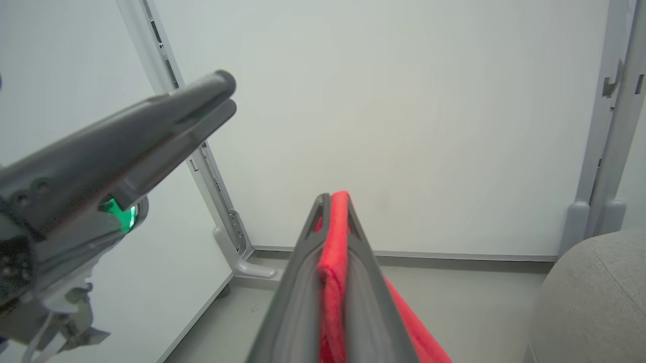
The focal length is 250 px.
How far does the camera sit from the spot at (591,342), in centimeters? 25.6 cm
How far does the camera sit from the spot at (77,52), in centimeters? 46.1 cm
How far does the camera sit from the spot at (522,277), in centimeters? 65.1 cm
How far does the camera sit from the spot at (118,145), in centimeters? 9.0 cm
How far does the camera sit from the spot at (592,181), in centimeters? 50.8 cm
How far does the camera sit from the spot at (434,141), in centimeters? 57.7 cm
